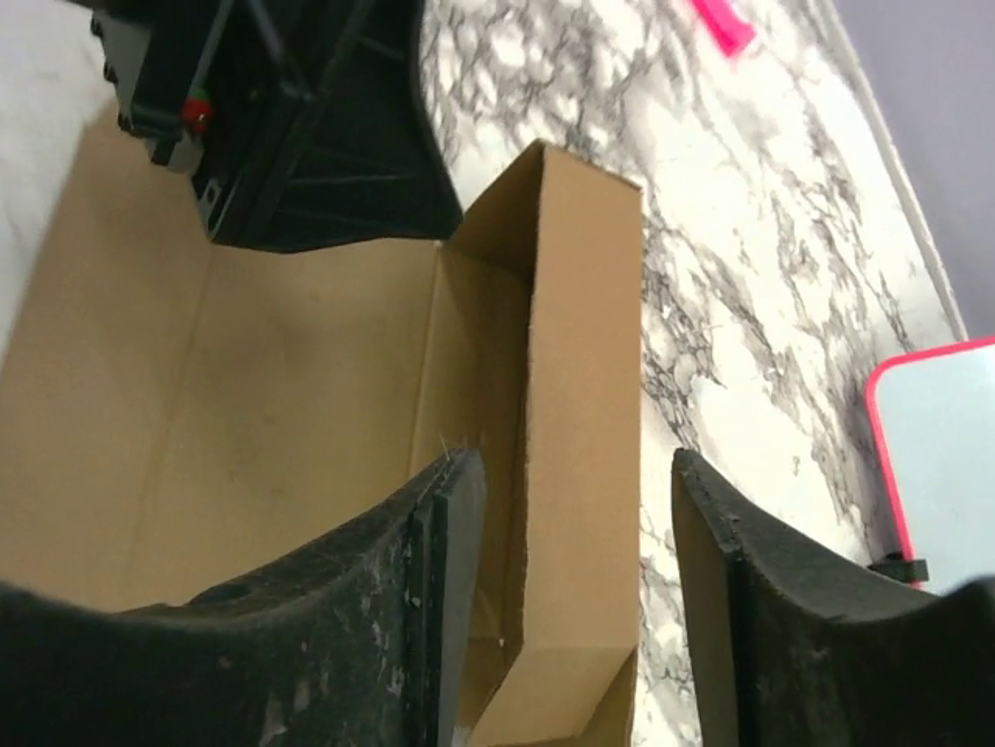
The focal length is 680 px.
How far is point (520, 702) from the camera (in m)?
0.202
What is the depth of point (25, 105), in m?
0.245
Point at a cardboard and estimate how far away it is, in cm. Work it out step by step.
Pixel: (235, 388)
Opposite edges: (26, 295), (638, 484)
Span in the image = √((638 - 26)² + (484 - 295)²) = 641 px
True span ≈ 22.2 cm
Distance = focal length × true span / span in the image = 680 × 22.2 / 641 = 23.6 cm
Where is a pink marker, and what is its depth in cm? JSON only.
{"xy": [729, 39], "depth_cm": 48.6}
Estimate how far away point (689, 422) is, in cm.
38.2
